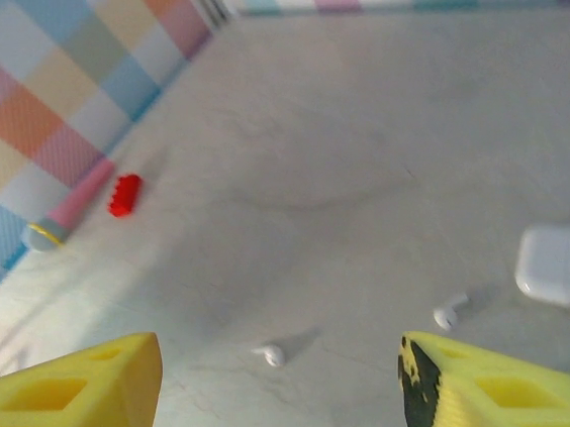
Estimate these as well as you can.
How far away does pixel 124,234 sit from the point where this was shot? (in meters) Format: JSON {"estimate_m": 0.550}
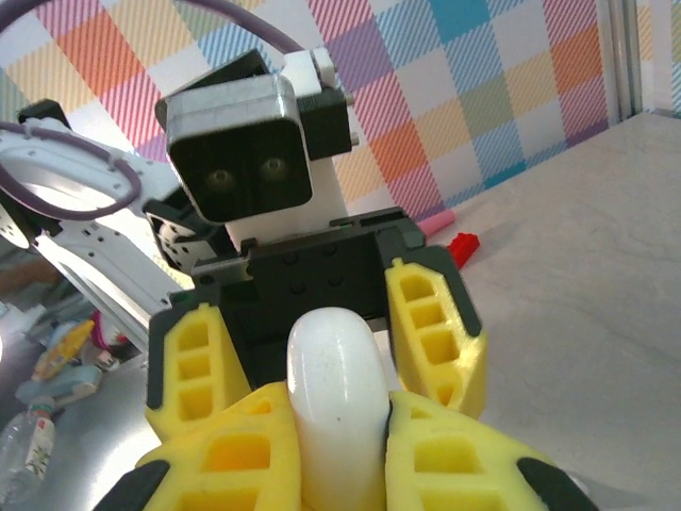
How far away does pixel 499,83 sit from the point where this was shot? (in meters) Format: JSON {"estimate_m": 0.725}
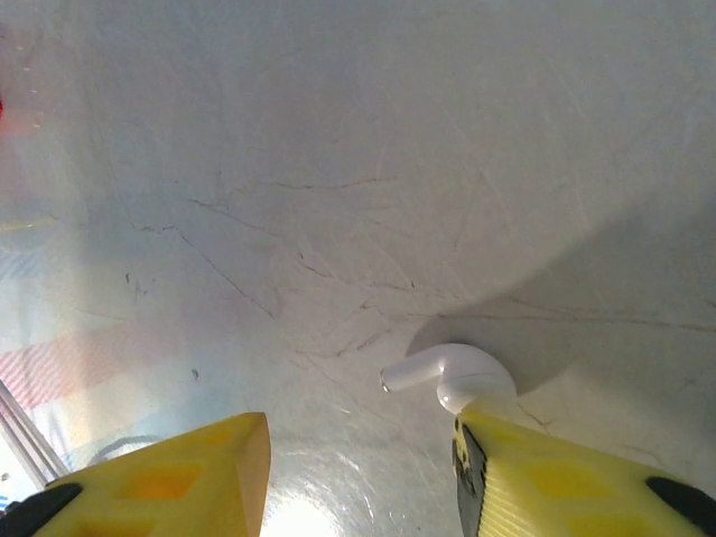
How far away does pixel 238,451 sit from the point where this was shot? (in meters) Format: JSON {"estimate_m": 0.073}
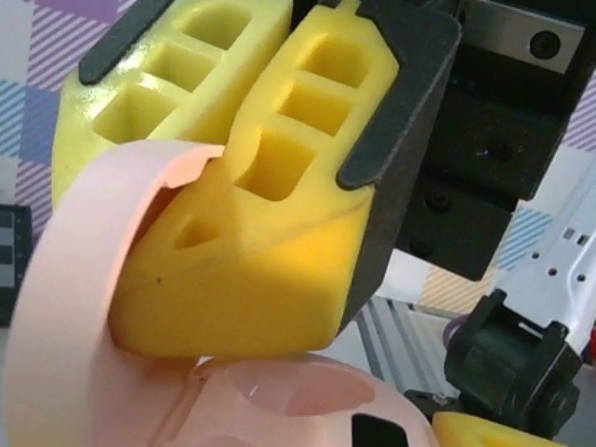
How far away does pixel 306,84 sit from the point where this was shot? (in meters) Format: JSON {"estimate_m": 0.087}
